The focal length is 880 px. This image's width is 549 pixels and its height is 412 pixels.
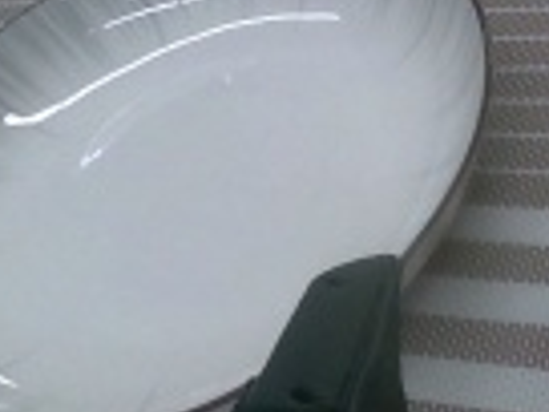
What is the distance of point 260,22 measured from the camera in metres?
0.30

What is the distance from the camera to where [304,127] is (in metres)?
0.27

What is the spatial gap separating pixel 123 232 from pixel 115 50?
70 millimetres

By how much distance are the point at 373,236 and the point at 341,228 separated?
0.034ft

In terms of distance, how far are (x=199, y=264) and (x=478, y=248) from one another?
0.08m

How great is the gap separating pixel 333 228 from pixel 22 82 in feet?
0.40

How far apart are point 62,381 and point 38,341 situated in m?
0.02

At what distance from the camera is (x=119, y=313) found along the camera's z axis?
255 mm

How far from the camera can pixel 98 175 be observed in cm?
29.3

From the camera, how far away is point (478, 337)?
0.20 m

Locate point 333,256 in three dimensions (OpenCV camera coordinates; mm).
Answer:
(16, 14, 236)

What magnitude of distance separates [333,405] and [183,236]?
0.636 feet

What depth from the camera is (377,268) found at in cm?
9.8

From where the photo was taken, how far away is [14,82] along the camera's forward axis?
0.31 meters

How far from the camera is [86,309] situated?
260mm

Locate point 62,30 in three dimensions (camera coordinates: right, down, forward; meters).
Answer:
(-0.065, -0.056, 0.310)

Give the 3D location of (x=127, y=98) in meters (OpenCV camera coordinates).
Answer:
(-0.045, -0.034, 0.306)

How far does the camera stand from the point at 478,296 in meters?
0.21
